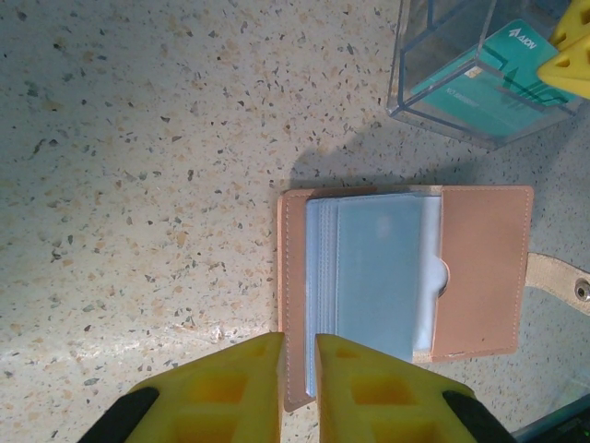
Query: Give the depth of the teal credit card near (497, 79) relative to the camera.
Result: 16.7 cm
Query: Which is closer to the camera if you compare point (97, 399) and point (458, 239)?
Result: point (97, 399)
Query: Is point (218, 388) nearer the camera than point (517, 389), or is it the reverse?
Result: point (218, 388)
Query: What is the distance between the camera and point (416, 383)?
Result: 6.5 cm
